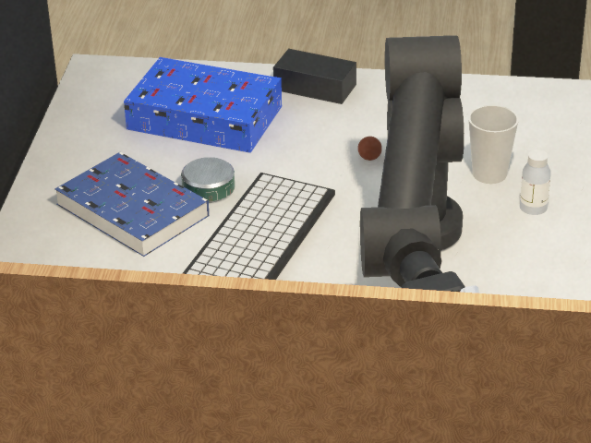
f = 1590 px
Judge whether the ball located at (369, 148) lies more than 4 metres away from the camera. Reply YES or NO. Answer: NO
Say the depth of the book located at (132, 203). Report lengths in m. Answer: 2.47 metres
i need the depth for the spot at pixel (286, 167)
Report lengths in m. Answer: 2.59 metres
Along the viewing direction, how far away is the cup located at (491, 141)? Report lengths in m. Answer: 2.49 metres
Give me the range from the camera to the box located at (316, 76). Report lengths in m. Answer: 2.73 metres
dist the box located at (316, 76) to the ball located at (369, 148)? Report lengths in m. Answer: 0.22 metres
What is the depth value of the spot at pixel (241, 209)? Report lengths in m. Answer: 2.47 metres
